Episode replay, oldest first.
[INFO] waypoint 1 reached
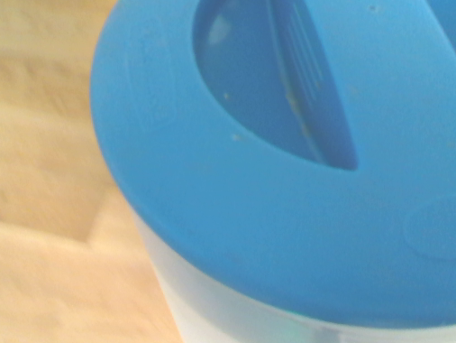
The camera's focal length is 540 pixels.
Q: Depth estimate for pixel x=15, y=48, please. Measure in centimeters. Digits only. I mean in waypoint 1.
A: 45.4
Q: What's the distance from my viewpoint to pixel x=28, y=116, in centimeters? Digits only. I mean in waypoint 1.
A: 44.1
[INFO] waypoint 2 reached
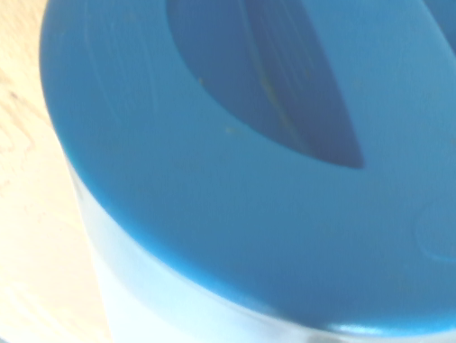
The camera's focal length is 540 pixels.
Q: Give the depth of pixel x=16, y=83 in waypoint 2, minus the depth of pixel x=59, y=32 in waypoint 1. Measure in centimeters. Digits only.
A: -11.6
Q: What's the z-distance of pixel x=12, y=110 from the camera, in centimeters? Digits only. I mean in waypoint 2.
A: 34.6
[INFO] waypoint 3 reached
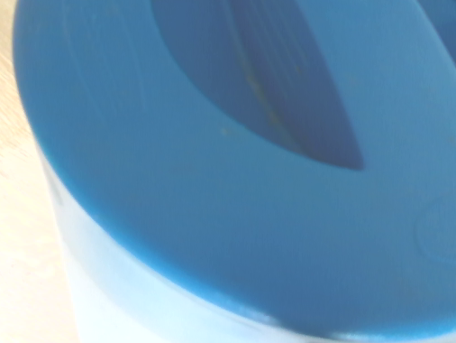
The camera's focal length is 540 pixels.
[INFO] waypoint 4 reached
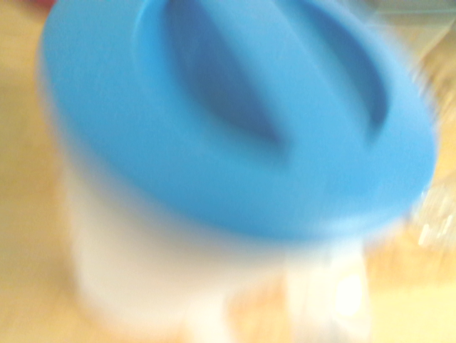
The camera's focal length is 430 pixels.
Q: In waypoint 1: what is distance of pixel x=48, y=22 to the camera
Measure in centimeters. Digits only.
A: 45.6
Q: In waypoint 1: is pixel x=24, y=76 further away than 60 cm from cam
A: no
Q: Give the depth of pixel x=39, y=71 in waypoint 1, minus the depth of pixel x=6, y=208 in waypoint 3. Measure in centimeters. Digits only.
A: 7.9
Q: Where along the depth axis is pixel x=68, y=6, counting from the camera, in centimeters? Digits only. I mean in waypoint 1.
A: 46.0
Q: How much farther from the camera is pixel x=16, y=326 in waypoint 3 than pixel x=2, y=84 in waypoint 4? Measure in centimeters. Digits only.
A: 11.1
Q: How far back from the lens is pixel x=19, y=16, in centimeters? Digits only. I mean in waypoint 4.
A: 35.5
